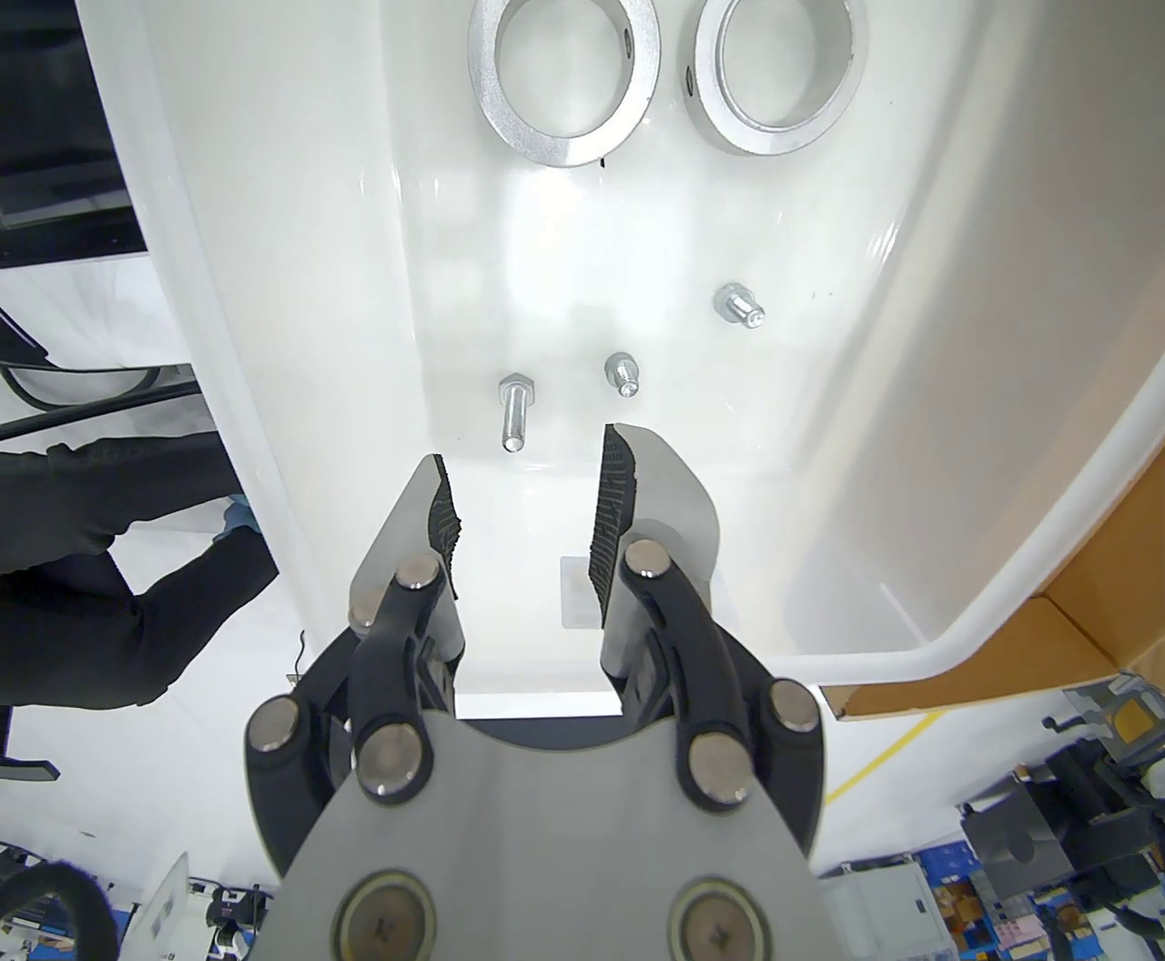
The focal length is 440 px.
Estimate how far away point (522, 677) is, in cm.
13.0
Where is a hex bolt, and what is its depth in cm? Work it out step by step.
Pixel: (512, 415)
Edges: (516, 373), (516, 452)
Apparent span = 452 - 373 = 79 px
True span ≈ 3.1 cm
Depth = focal length * true span / apparent span = 440 * 3.1 / 79 = 17.3 cm
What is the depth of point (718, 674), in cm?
6.8
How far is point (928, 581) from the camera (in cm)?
13.8
